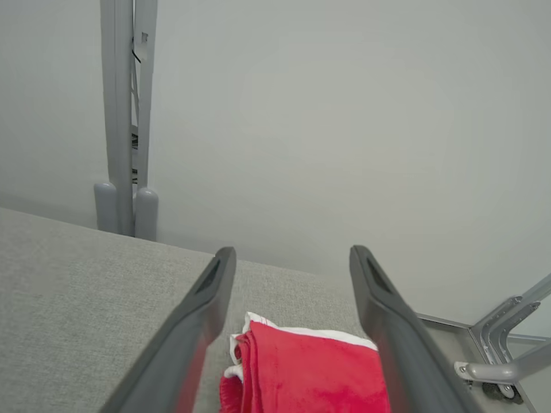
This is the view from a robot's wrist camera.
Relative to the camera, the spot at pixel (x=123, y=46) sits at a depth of 41.9 centimeters.
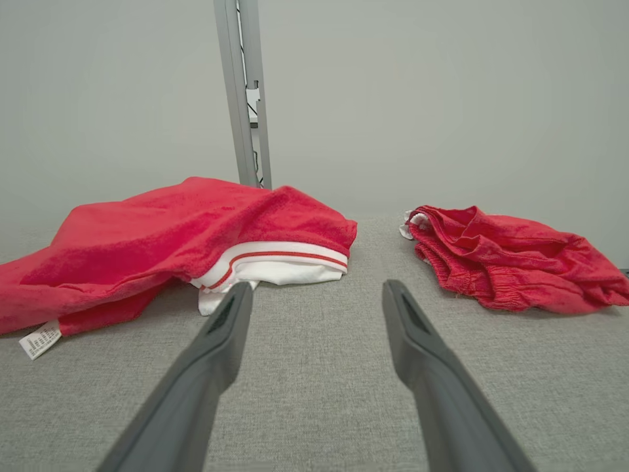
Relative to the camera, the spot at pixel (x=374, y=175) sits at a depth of 70.6 centimeters.
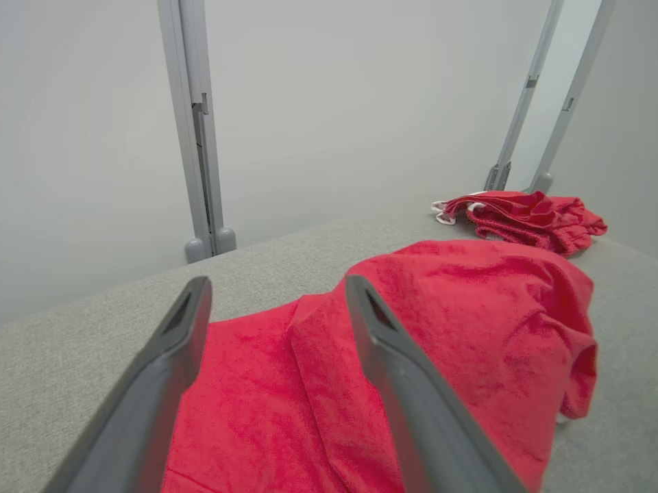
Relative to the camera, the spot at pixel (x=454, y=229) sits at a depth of 47.5 centimeters.
